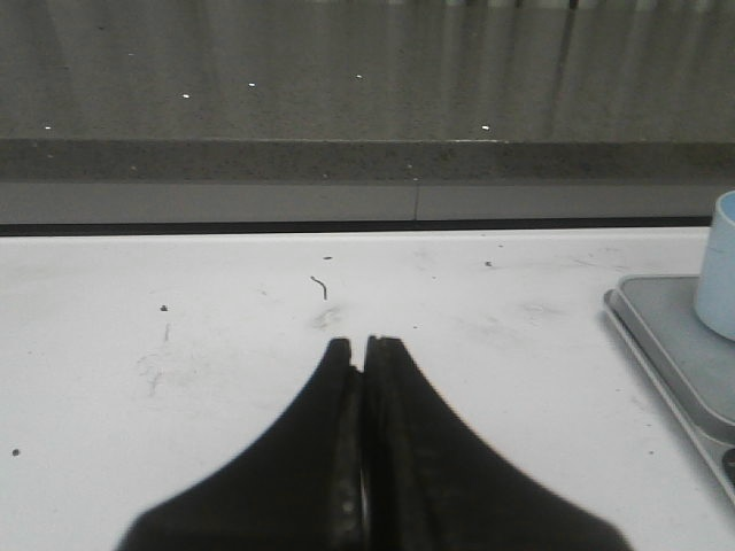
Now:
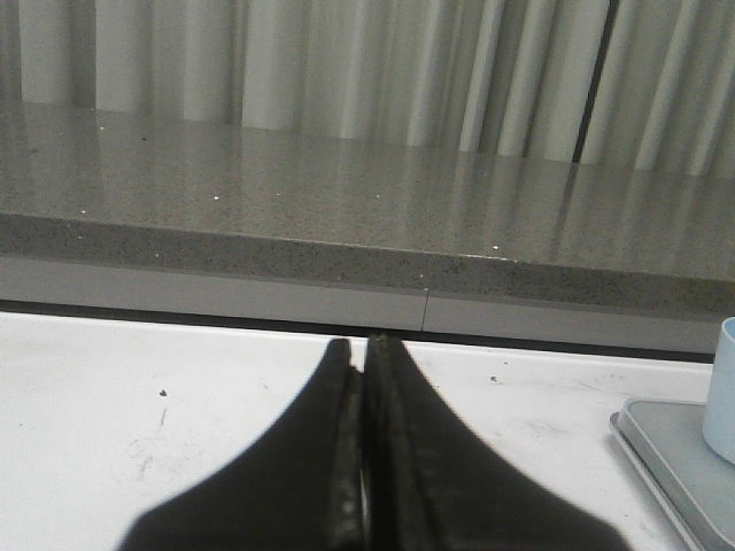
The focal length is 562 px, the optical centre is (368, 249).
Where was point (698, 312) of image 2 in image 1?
[695, 177]
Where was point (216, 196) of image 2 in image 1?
[186, 94]
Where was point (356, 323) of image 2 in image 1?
[347, 218]
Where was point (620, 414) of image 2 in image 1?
[613, 293]
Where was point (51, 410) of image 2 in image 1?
[54, 338]
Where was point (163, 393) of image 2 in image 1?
[164, 308]
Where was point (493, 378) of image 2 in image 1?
[487, 263]
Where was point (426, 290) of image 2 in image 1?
[416, 180]
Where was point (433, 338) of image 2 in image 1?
[426, 226]
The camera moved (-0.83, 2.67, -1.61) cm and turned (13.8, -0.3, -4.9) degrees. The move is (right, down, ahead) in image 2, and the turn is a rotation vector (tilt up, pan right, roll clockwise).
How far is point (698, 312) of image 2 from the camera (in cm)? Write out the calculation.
Match in image 1: (695, 177)
Lens distortion: small
With the camera's turn undone = (695, 177) rotated by (-13.8, 0.3, 4.9) degrees = (700, 341)
Shift in y = 341 - 312 = 29 px
Pixels from centre = 341 - 249 = 92 px
Depth = (focal length * move down - pixels from centre * move ahead) / shift = (562 * 2.67 - 92 * (-1.61)) / 29 = (1500.54 - (-148.12)) / 29 = 1648.66 / 29 = 56.9 cm
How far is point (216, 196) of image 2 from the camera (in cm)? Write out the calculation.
Match in image 1: (186, 94)
Lens distortion: small
With the camera's turn undone = (186, 94) rotated by (-13.8, 0.3, 4.9) degrees = (204, 219)
Shift in y = 219 - 196 = 23 px
Pixels from centre = 219 - 249 = -30 px
Depth = (focal length * move down - pixels from centre * move ahead) / shift = (562 * 2.67 - (-30) * (-1.61)) / 23 = (1500.54 - 48.3) / 23 = 1452.24 / 23 = 63.1 cm
